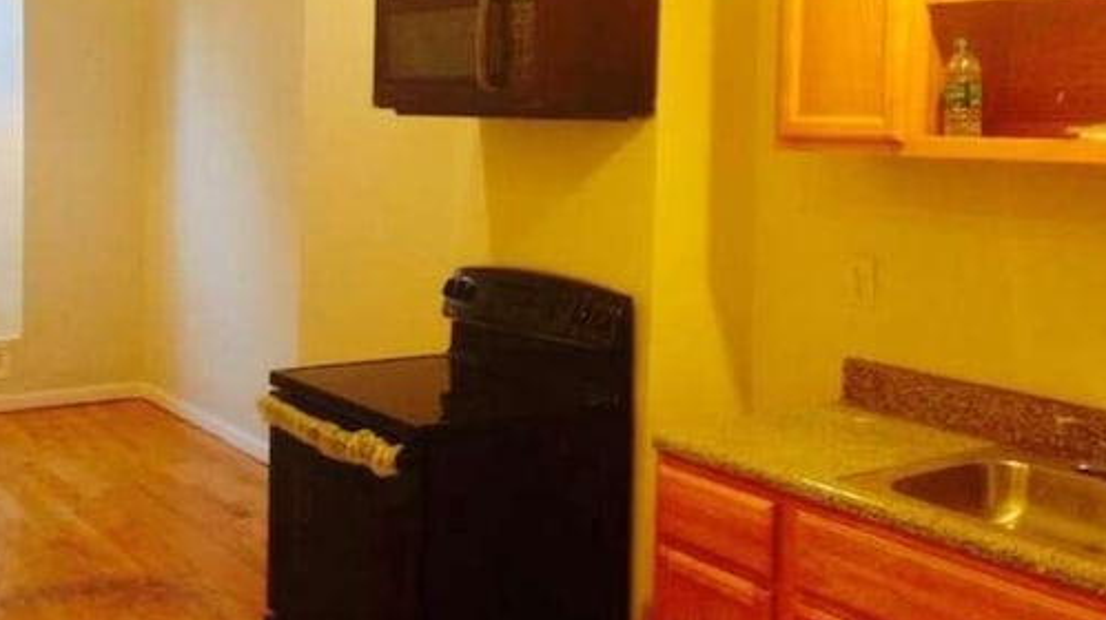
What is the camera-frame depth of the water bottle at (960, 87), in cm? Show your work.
Edge pixels: (960, 36), (960, 136)
Physical size across the view: about 17.6 cm
Size in the image = 136 - 36 = 100 px
Focal length: about 1300 px
Depth = focal length * physical size / size in the image = 1300 * 17.6 / 100 = 228.8 cm
